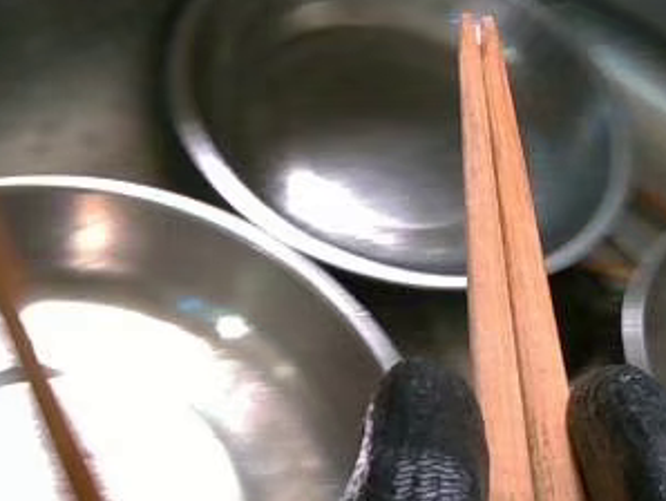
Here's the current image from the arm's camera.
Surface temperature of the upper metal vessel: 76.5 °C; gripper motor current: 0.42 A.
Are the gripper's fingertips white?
No, the fingertips are black.

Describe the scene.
Shiny round metal bowls or pans sit close together on a dark surface, with bright light reflecting off them. A pair of light wooden sticks, like chopsticks, points up the picture between two black textured gripper fingers. Another thin brown stick crosses the vessel on the left.

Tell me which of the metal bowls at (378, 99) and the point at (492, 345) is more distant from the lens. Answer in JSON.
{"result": "metal bowls at (378, 99)"}

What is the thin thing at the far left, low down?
It is a thin brown stick, lying across a shiny metal vessel.

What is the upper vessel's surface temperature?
76.5 °C

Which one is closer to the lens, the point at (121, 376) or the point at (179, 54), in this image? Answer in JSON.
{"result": "point at (121, 376)"}

